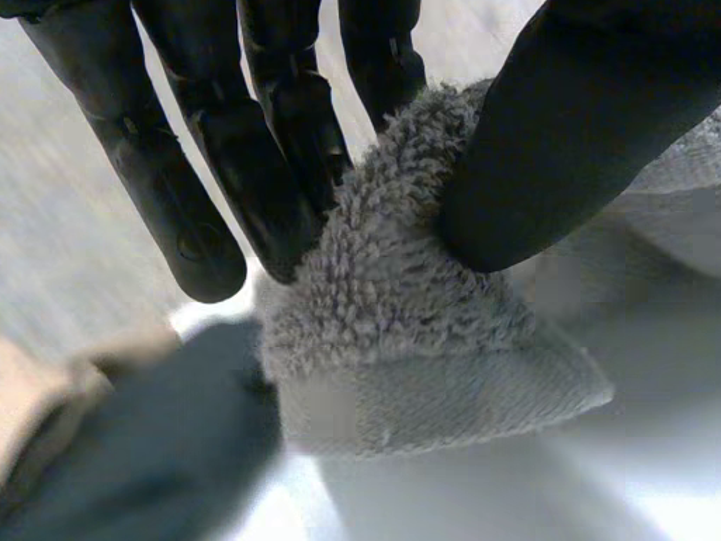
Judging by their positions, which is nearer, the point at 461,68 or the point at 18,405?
the point at 18,405

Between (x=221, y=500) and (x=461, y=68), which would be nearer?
(x=221, y=500)

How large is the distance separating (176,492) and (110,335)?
0.476m

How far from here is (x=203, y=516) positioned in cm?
22.3

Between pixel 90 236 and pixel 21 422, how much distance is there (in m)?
0.417

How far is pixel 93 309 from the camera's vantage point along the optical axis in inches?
24.74

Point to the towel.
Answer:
(391, 323)

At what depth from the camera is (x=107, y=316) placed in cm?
63.5

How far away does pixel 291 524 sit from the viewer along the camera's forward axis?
221 millimetres

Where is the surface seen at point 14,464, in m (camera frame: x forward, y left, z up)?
(0.233, 0.149, -0.084)

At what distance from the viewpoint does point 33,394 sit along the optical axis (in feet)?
0.822

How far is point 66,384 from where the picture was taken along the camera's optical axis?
0.257 m

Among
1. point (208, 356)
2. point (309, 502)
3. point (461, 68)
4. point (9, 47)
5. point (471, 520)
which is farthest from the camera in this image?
point (461, 68)

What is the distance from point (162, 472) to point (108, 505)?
22 millimetres

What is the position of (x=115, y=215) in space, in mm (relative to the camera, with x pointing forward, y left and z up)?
(618, 275, 61)

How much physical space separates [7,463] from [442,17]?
0.663 meters

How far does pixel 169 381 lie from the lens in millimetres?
276

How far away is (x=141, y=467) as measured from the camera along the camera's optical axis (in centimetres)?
22.0
